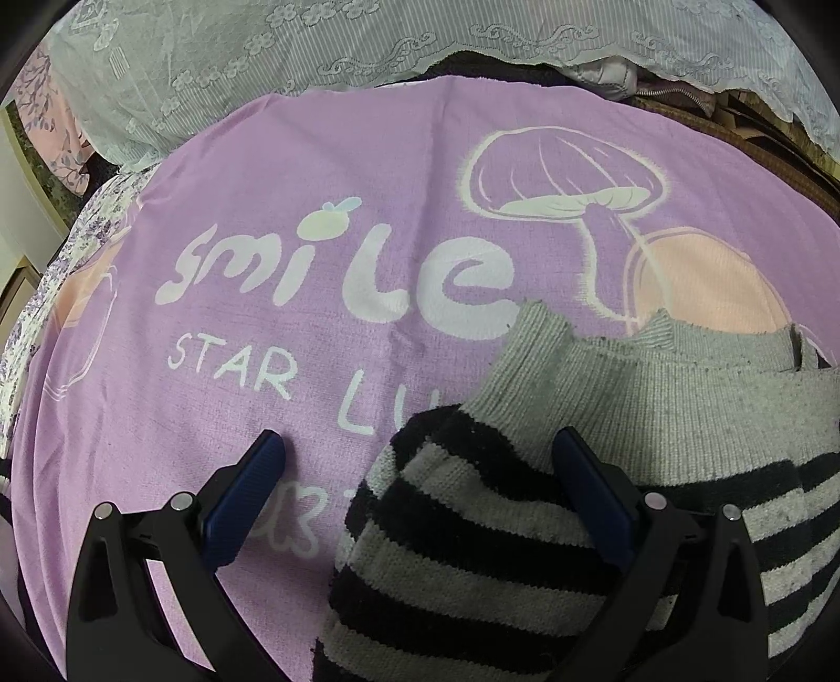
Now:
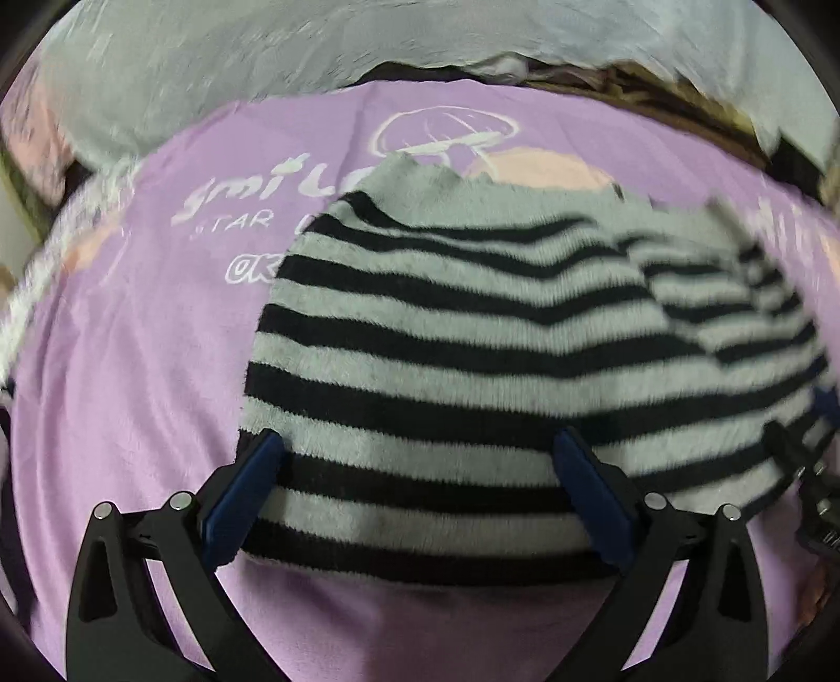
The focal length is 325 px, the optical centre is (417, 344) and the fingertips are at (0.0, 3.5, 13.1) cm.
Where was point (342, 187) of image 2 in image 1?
[420, 290]
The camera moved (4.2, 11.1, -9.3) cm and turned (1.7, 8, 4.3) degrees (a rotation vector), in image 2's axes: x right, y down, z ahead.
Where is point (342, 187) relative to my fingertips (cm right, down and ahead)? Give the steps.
Match in image 1: (420, 290)
Lens distortion: too large to triangulate
Depth ≈ 24.5 cm
Right of the camera ≈ -6.4 cm
Down from the camera ≈ -13.2 cm
From the fingertips = (right, down, depth) - fingertips = (-6.4, -13.2, 24.5) - (0.0, 3.5, 13.1) = (-6.4, -16.7, 11.4) cm
Would closing now pinch that exact spot? no
